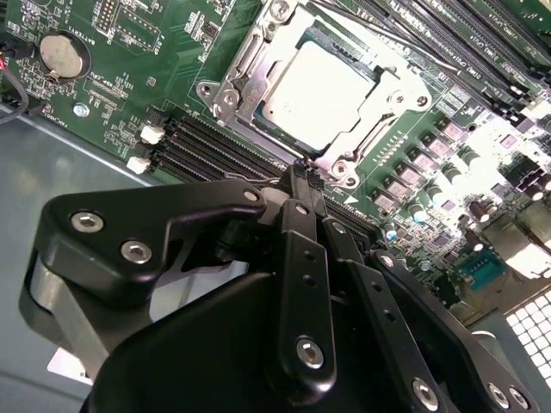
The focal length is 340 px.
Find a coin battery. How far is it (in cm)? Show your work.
Position in the image: (63, 53)
Opposite edges: (40, 61), (88, 49)
Size in pixels = sqrt((88 - 40)^2 + (61 - 49)^2) = 49 px
Physical size ≈ 2.4 cm
Depth = focal length * physical size / size in pixels = 340 * 2.4 / 49 = 16.7 cm
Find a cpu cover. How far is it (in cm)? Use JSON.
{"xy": [234, 84], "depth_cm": 16.6}
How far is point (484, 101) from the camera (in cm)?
16.5
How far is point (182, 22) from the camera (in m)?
0.157
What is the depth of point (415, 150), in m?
0.185
